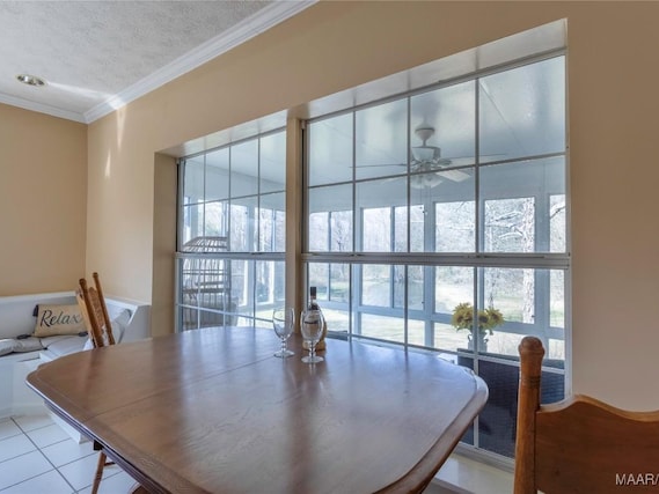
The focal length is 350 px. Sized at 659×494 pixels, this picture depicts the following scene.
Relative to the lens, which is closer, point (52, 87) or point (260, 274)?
point (260, 274)

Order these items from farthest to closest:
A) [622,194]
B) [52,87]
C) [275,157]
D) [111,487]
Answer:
1. [52,87]
2. [275,157]
3. [111,487]
4. [622,194]

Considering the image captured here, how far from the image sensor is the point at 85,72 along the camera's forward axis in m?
2.77

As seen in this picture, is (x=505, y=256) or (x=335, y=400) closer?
(x=335, y=400)

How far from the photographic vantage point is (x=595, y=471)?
1.65ft

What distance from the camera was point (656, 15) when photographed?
1140 millimetres

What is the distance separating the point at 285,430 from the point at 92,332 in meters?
1.36

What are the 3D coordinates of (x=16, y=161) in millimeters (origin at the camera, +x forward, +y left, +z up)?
(3363, 3067, 840)

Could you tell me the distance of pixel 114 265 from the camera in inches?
133

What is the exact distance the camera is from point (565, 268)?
1.36m

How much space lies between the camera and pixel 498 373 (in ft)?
5.05

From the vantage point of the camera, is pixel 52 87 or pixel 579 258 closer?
pixel 579 258

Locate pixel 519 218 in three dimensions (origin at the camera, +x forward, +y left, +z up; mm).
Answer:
(1499, -793, 121)

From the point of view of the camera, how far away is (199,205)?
297 cm

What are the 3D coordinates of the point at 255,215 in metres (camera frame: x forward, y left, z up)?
(2.54, 0.54, 0.23)

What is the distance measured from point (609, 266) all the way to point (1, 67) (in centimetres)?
410

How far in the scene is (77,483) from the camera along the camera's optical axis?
188 cm

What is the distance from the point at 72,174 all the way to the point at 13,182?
51 centimetres

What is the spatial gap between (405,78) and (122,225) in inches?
113

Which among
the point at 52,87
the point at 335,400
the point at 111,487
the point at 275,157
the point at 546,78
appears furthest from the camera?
the point at 52,87

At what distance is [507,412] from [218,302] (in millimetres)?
2084

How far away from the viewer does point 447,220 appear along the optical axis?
168cm

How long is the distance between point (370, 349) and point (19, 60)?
3.31 metres
